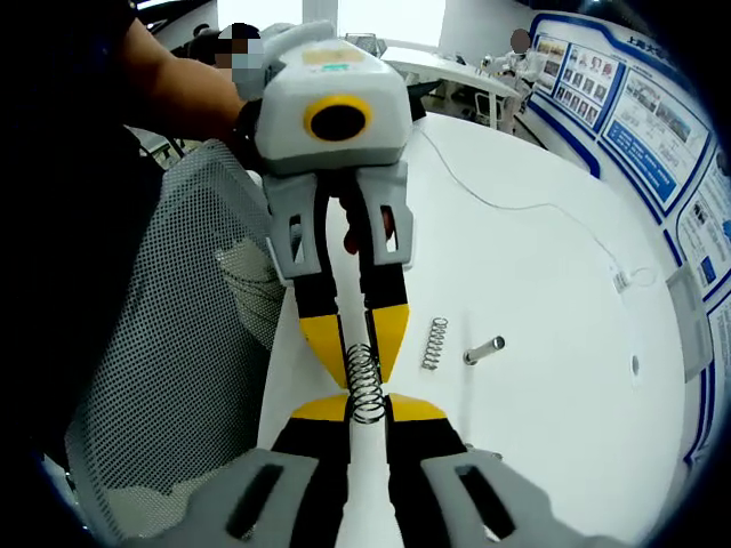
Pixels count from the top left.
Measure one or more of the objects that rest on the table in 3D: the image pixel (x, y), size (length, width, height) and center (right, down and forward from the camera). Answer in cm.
- silver metal cylinder: [471, 356], [1.6, 1.1, 5.8], [10.5, 7.2, 19.4] cm

